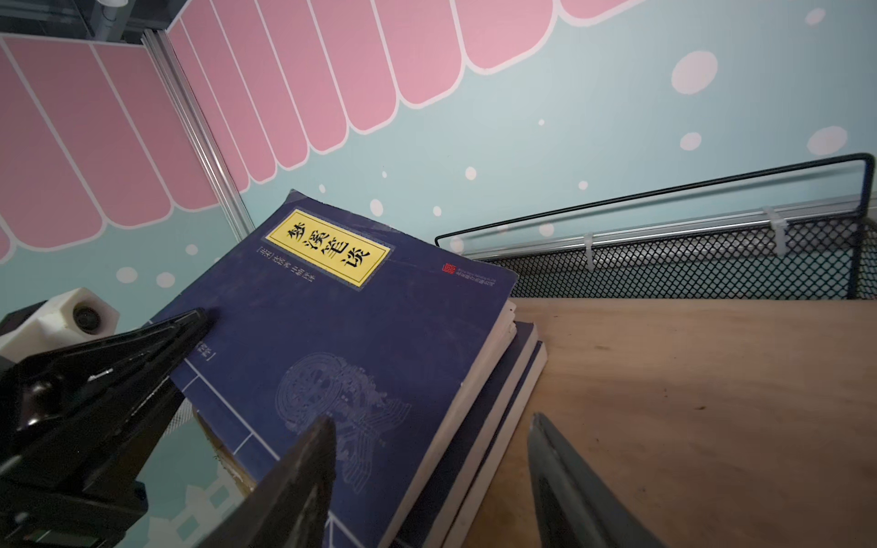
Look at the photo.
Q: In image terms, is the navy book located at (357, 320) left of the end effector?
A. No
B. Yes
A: B.
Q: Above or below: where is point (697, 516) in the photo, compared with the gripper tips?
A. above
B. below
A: B.
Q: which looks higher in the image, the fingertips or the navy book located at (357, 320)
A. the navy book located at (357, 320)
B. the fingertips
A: A.
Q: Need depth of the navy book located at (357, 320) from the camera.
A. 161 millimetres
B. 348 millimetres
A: A.
